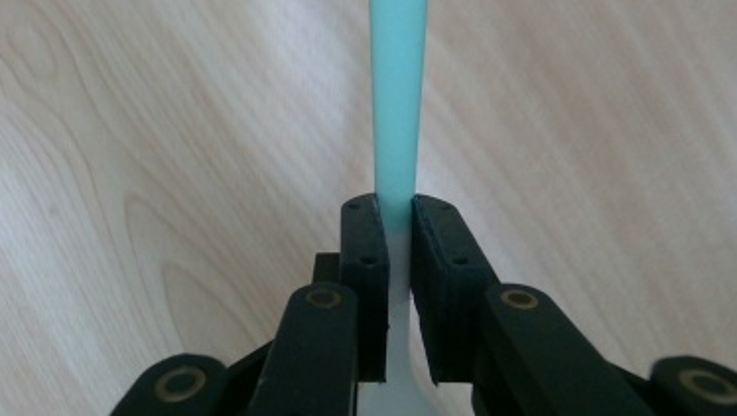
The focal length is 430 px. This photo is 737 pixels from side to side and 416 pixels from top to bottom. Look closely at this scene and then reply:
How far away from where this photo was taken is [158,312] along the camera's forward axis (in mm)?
152

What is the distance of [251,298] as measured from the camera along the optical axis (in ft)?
0.509

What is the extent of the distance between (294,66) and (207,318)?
0.099m

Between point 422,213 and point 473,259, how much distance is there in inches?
0.80

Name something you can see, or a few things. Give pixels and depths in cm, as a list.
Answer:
- teal-handled utensil [399, 85]: 8.2 cm

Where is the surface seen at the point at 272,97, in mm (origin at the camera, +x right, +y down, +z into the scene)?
(-36, -41, 159)

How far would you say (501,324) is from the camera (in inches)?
2.55

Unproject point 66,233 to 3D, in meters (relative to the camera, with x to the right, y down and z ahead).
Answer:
(-0.109, 0.009, 0.151)

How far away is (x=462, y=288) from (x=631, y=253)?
0.125 metres

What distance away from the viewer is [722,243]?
0.170m

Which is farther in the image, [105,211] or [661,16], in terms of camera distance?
[661,16]

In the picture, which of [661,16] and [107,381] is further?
[661,16]

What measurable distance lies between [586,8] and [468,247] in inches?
5.62

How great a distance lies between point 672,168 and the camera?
0.171m

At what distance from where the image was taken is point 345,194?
160 mm

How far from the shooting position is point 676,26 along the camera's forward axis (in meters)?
0.175

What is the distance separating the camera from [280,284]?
15.6 centimetres
